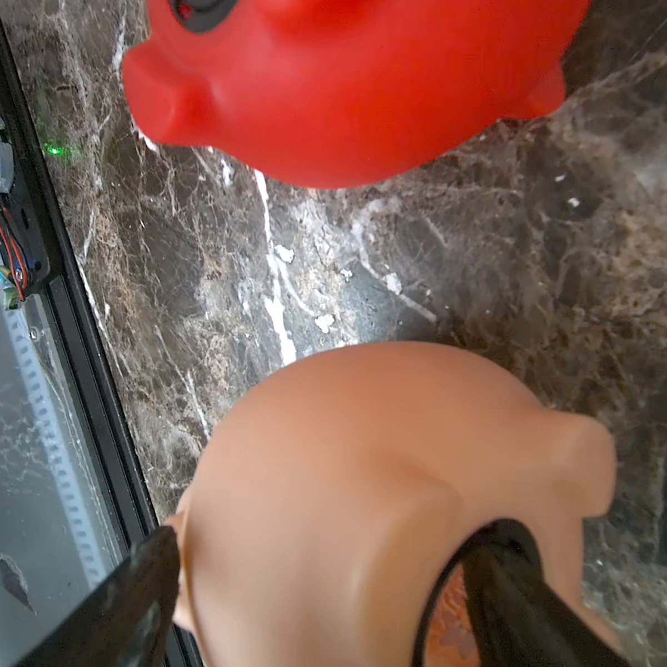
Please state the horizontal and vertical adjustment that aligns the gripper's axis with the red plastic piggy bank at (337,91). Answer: Right 0.3 cm, up 9.5 cm
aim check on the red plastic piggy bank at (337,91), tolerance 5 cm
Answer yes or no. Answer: No
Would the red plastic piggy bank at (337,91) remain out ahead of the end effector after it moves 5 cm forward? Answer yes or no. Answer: No
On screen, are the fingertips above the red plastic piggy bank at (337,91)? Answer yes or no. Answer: No
